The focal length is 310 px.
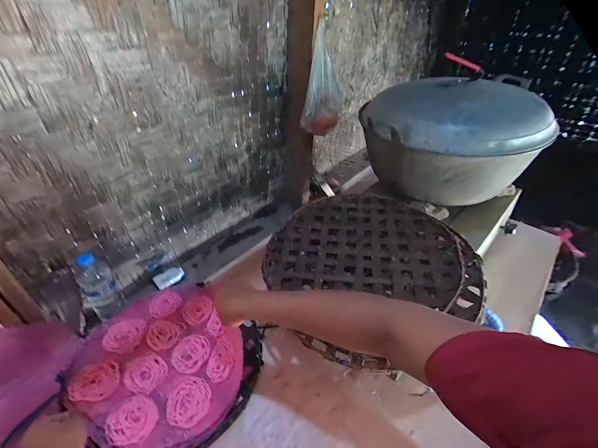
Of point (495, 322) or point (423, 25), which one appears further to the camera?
point (423, 25)

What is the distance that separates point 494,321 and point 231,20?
0.888 metres

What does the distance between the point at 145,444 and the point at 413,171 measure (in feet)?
2.372

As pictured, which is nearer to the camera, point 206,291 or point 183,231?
point 206,291

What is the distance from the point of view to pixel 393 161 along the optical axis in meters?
0.731

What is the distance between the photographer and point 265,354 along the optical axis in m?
0.621

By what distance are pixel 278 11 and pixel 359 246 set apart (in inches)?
27.29

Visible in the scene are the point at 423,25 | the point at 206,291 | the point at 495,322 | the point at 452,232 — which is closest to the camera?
the point at 495,322

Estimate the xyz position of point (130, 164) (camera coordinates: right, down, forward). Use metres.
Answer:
(-0.395, -0.141, 0.717)

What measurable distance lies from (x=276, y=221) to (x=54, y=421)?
2.587 ft

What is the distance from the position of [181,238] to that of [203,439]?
564 millimetres

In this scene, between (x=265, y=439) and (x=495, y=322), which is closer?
(x=265, y=439)

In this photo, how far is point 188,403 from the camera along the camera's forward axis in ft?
1.741

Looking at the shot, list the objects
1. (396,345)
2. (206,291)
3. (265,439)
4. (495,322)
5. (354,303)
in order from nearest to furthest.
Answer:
(396,345), (354,303), (265,439), (495,322), (206,291)

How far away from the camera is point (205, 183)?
2.978ft

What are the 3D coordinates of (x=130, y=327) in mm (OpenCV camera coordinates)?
(-360, 221, 651)

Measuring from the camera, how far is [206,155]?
2.862 ft

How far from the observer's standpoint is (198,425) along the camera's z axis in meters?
0.503

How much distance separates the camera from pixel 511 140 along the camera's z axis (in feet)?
1.988

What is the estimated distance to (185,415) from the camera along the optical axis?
51.5 cm

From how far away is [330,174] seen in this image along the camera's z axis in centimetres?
132.6

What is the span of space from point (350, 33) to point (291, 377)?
1139mm

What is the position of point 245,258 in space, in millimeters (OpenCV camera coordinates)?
(-177, 115, 1007)
